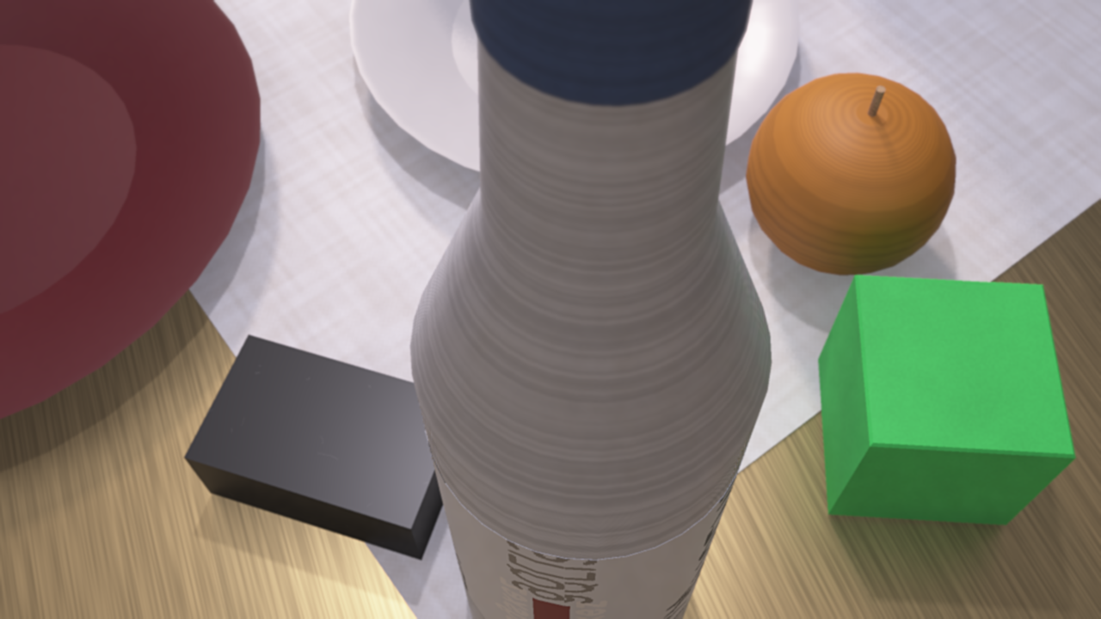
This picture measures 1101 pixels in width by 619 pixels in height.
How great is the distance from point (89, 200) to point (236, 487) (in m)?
0.124

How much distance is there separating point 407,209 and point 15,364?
5.01 inches

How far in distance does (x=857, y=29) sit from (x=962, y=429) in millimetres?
189

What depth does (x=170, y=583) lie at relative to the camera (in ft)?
0.998

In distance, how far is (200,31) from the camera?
1.268 feet

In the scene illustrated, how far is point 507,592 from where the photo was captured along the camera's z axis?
22.1 centimetres

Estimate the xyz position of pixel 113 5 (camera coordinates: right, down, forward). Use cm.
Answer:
(-15.7, -10.9, 39.8)

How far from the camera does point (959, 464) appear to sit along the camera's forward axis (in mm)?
276

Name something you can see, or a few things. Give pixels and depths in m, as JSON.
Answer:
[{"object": "block", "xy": [941, 401], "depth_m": 0.276}]

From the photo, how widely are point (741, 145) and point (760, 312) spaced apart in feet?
0.698

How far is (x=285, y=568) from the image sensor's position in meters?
0.306

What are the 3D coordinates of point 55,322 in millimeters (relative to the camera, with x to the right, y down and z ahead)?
(-149, 4, 333)

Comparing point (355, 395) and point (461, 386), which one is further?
point (355, 395)

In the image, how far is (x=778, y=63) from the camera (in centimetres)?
37.6

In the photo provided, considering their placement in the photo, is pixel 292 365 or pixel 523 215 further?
pixel 292 365

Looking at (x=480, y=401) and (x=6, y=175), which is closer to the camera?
(x=480, y=401)

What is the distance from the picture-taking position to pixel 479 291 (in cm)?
15.2

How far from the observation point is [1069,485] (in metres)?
0.318
